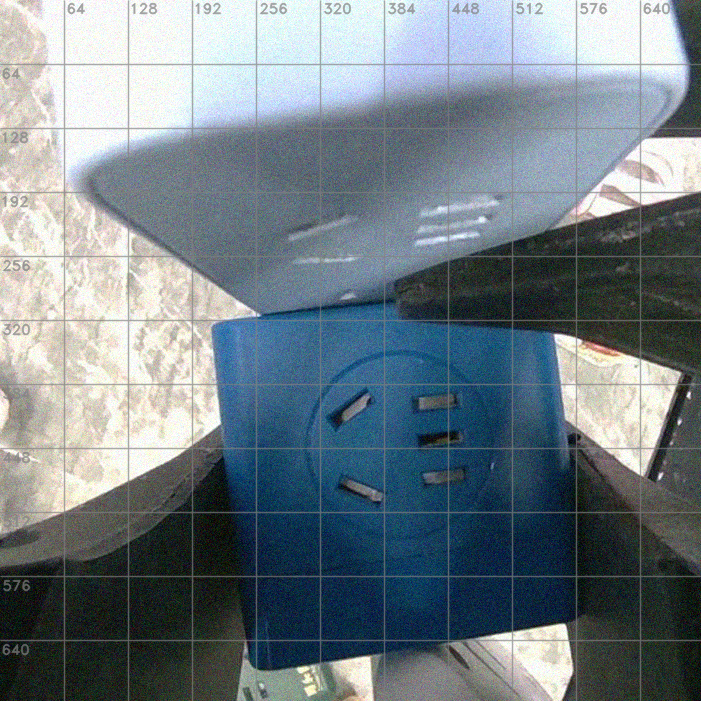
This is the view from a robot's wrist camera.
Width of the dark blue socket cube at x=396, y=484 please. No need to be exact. approx. 2 inches
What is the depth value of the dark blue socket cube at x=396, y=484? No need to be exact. approx. 4 inches
